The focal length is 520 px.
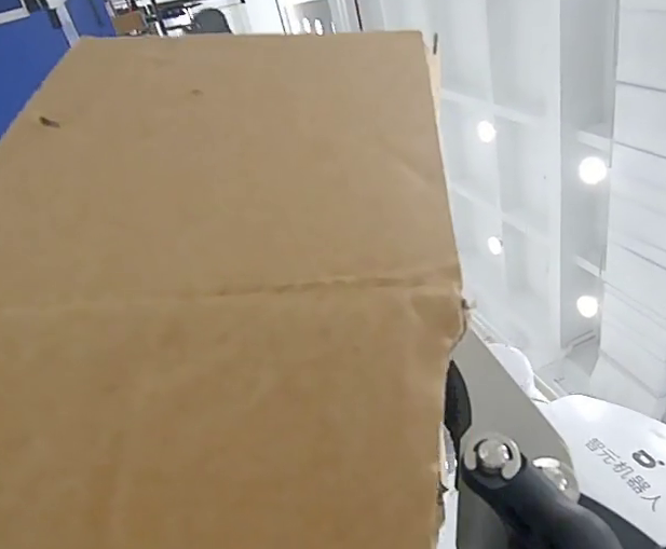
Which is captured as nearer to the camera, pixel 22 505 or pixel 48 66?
pixel 22 505

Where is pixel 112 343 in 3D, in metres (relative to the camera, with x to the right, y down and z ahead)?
(-0.028, 0.009, 0.071)

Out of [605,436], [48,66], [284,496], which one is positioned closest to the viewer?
[284,496]

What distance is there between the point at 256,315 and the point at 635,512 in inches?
14.76

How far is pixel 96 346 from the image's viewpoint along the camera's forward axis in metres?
0.071

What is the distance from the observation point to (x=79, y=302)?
0.248 feet

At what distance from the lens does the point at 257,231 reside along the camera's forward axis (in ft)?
0.267

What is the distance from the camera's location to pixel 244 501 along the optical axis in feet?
0.194

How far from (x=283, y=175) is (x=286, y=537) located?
5.6 centimetres

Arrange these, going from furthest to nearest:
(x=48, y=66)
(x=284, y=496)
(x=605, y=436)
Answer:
(x=48, y=66) → (x=605, y=436) → (x=284, y=496)

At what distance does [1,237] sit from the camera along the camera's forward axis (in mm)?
87

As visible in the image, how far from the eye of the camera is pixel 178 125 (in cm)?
10.3

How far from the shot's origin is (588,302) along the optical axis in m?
6.218

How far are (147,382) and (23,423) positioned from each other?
0.015 m

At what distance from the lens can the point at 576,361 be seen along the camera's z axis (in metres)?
6.342

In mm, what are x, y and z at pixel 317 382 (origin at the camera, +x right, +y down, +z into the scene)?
(-2, 14, 66)

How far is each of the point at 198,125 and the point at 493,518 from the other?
0.088 metres

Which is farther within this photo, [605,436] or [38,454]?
[605,436]

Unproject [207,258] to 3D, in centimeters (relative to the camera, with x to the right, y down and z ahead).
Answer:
(-1.8, -0.2, 7.9)

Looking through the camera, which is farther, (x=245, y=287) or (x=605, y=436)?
(x=605, y=436)

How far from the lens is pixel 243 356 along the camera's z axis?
68 mm

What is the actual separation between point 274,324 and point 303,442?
0.054 ft
